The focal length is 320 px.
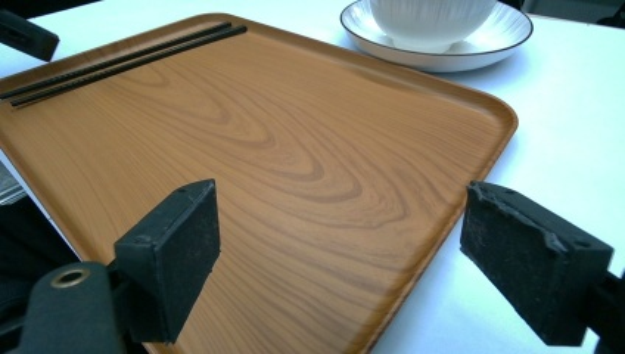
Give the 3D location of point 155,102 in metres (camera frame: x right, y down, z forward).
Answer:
(-0.132, -0.062, 0.268)

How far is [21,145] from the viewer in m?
0.233

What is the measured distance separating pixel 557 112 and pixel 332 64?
19.2cm

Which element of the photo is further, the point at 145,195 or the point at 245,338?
the point at 145,195

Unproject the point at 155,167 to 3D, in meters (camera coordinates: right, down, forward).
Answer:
(-0.103, -0.006, 0.210)

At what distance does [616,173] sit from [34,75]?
18.65 inches

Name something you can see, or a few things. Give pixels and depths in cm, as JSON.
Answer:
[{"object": "saucer", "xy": [490, 40], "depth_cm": 32.2}]

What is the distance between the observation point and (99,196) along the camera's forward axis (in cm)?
19.3

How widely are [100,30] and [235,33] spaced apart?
0.608 ft

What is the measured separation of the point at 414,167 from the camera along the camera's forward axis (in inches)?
8.01

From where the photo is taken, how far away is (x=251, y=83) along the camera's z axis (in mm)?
287

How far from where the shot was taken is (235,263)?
158mm

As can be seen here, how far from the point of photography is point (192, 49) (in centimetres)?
34.3

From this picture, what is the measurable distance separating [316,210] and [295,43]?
0.226 metres

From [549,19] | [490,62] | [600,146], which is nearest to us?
[600,146]

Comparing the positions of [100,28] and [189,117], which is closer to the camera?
[189,117]

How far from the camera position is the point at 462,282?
0.496ft

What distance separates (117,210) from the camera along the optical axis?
185mm
